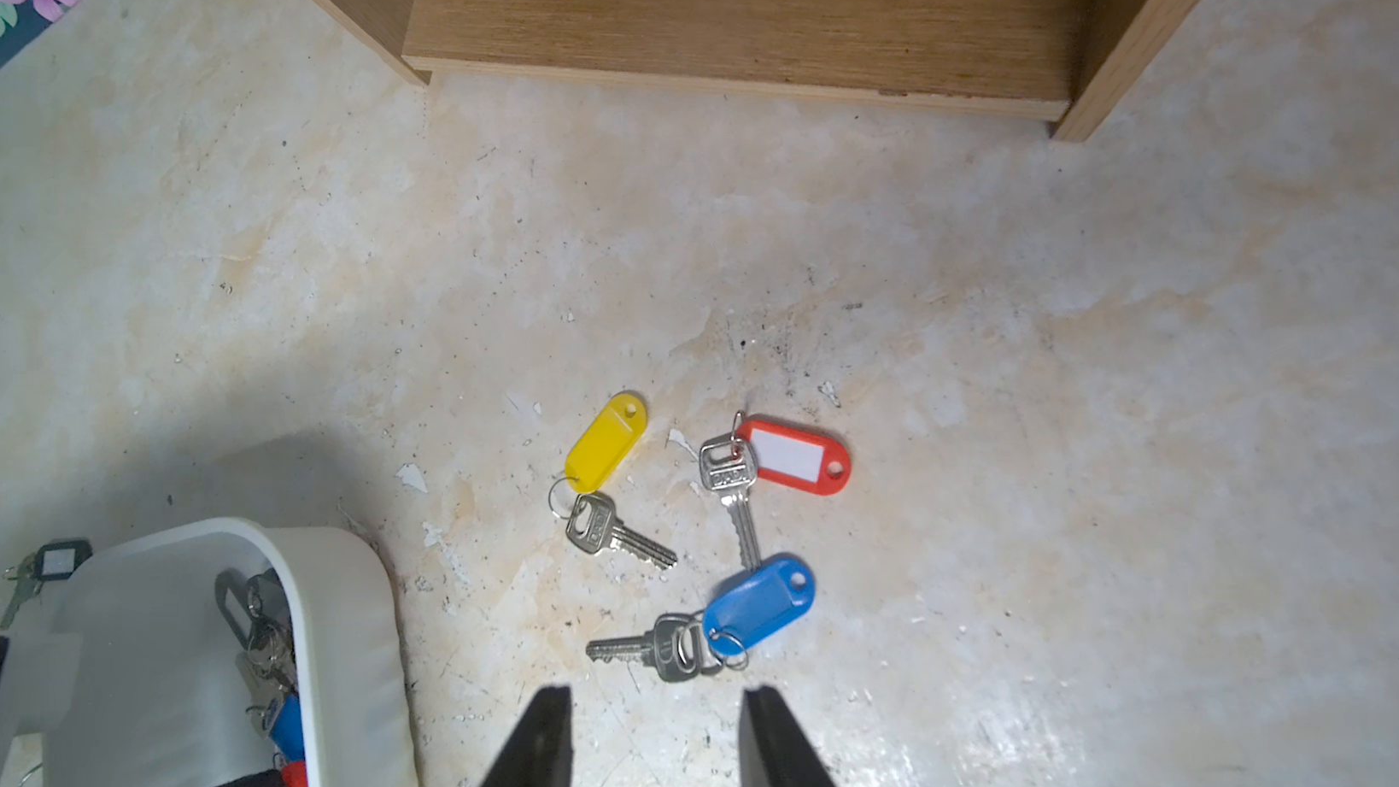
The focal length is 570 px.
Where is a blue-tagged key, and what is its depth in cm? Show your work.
Position in the image: (770, 599)
Edges: (708, 639), (810, 571)
Span in pixels = sqrt((810 - 708)^2 + (639 - 571)^2) = 123 px
Real span ≈ 4.9 cm
Depth = focal length * real span / span in pixels = 570 * 4.9 / 123 = 22.7 cm
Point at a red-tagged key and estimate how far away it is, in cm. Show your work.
Position in the image: (804, 460)
Edges: (753, 446), (851, 472)
Span in pixels = sqrt((851 - 753)^2 + (472 - 446)^2) = 101 px
Real span ≈ 3.9 cm
Depth = focal length * real span / span in pixels = 570 * 3.9 / 101 = 22.0 cm
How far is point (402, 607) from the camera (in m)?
0.289
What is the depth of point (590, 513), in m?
0.261
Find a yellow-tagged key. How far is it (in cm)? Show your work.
Position in the image: (617, 428)
Edges: (572, 488), (640, 398)
Span in pixels = sqrt((640 - 572)^2 + (488 - 398)^2) = 113 px
Real span ≈ 4.9 cm
Depth = focal length * real span / span in pixels = 570 * 4.9 / 113 = 24.7 cm
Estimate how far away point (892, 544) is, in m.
0.222
